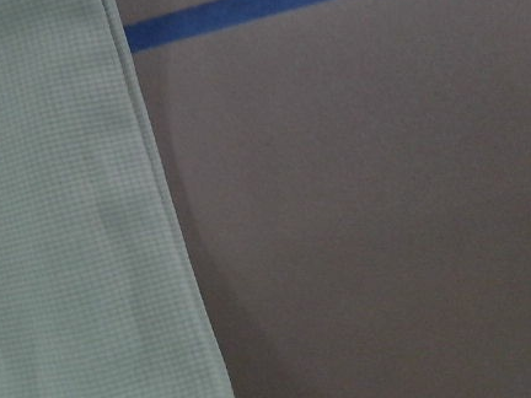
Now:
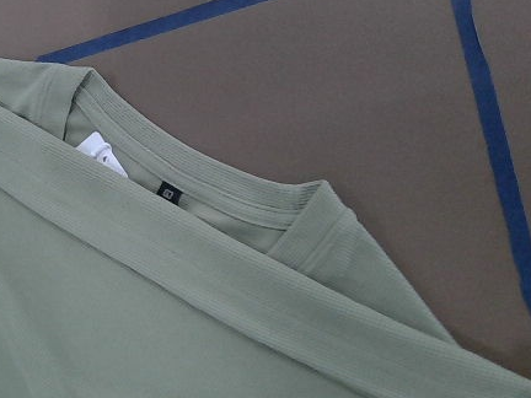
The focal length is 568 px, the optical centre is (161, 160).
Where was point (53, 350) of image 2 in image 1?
out of view
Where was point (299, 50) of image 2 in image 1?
[370, 98]
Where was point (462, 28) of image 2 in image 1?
out of view
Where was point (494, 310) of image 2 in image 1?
out of view
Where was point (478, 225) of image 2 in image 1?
out of view
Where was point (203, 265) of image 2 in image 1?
out of view
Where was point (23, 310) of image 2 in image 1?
out of view
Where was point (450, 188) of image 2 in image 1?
out of view
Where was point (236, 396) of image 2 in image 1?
out of view
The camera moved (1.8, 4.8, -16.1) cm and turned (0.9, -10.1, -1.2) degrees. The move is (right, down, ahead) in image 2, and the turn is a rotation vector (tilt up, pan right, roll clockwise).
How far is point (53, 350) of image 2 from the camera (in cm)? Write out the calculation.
In image 1: out of view, so can't triangulate
Depth ≈ 36.8 cm
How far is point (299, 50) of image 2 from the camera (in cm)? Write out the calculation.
In image 1: (370, 98)
Lens distortion: small
Corrected for the turn = (370, 98) rotated by (-0.9, 10.1, 1.2) degrees = (494, 108)
Parallax in x = 494 - 299 = 195 px
Pixels from centre = 494 - 161 = 333 px
Depth = (focal length * move right - pixels from centre * move ahead) / parallax = (568 * 1.8 - 333 * (-16.1)) / 195 = (1022.4 - (-5361.3)) / 195 = 6383.7 / 195 = 32.7 cm
